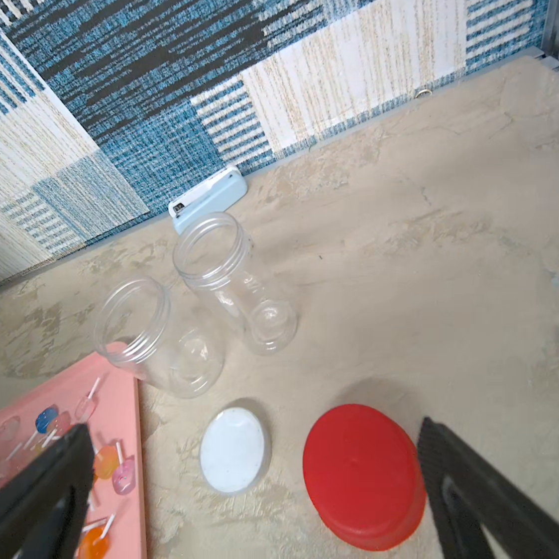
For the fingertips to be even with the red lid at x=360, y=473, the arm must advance 6 cm.
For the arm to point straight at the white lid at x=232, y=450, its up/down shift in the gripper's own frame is 15 cm down.
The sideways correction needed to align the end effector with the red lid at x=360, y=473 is 6 cm to the right.
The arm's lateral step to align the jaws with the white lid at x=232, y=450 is 2 cm to the left.
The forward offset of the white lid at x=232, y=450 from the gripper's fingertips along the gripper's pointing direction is 10 cm.
